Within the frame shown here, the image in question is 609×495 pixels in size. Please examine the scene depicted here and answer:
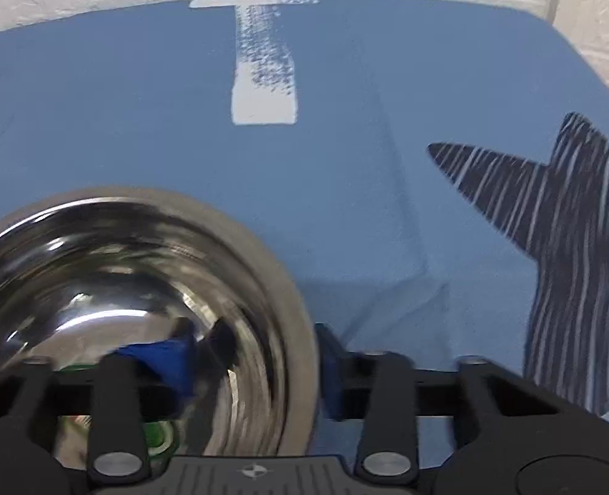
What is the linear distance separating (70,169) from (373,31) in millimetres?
252

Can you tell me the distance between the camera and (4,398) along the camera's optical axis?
0.236ft

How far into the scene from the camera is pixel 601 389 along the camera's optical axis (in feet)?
0.53

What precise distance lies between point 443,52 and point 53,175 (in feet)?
0.95

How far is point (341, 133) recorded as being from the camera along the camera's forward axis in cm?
25.8

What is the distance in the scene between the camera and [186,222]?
0.460ft

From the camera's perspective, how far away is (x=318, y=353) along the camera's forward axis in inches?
4.67

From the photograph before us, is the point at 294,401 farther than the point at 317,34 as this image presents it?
No

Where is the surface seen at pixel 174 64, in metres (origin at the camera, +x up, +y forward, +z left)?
(0.133, 0.308, 0.094)

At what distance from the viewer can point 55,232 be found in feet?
0.48

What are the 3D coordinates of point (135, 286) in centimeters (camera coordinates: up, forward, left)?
(-1.5, 15.8, 6.1)

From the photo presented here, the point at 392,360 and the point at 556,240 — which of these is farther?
the point at 556,240

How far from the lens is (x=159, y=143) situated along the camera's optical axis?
0.25m

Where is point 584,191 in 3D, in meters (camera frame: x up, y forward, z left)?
(0.030, 0.233, -0.166)

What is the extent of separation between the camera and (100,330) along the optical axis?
0.16 meters

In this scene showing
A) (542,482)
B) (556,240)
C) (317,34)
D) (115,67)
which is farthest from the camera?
(317,34)

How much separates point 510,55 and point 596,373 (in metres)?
0.27

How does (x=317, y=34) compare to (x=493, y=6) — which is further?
(x=493, y=6)

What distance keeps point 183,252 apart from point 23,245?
0.202 ft

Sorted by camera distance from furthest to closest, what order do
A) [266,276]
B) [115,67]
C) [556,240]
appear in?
[115,67] → [556,240] → [266,276]

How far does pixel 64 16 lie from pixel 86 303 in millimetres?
386

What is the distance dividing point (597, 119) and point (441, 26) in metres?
0.15

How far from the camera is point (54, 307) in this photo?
0.504 ft
